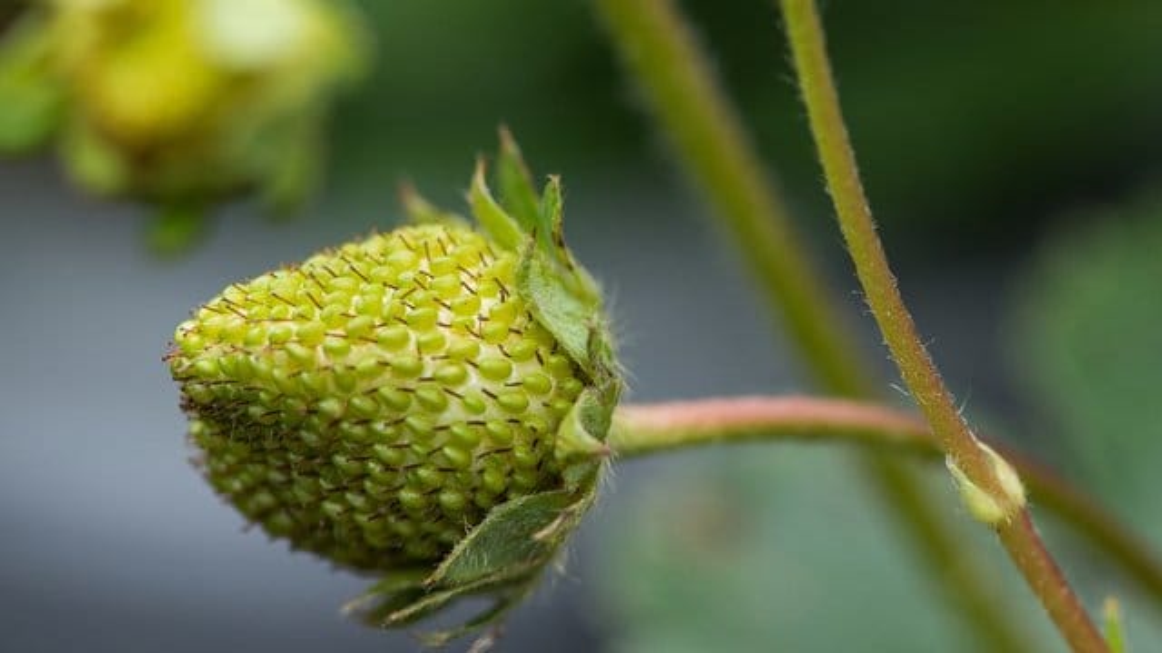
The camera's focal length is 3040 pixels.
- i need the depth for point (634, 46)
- 6.5 inches
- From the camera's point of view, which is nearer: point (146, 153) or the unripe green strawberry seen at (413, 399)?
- the unripe green strawberry seen at (413, 399)
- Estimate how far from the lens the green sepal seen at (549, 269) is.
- 5.4 inches
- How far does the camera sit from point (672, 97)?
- 6.6 inches
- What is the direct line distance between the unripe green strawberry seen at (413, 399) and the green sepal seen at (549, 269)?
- 0.4 inches
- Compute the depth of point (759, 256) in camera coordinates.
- 6.7 inches
